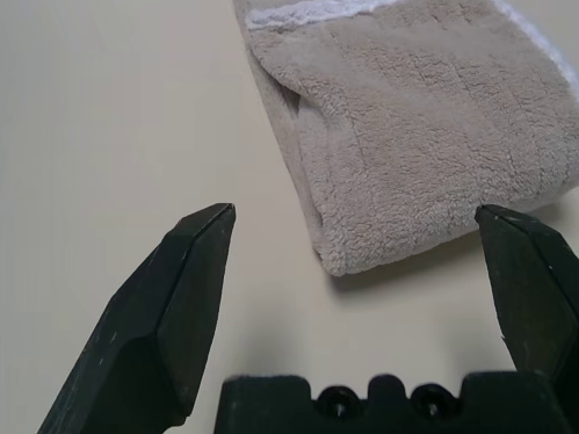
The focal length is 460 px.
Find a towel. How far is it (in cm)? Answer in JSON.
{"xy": [421, 106], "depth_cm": 14.1}
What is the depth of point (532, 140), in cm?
13.3
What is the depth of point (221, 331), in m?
0.156
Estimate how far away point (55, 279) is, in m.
0.155
